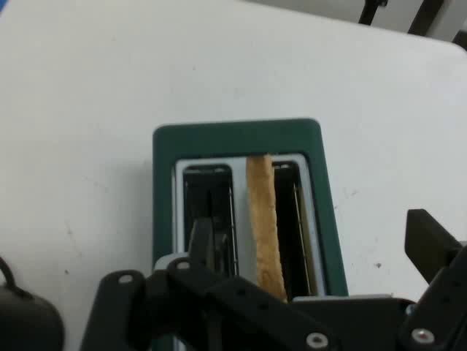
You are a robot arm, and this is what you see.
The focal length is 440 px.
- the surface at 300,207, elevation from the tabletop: 5.9 inches
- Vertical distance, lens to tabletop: 17.4 inches
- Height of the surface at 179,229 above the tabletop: 6.2 inches
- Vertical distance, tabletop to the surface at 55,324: 0.7 inches
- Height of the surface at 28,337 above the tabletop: 2.7 inches
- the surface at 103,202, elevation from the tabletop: 0.0 inches
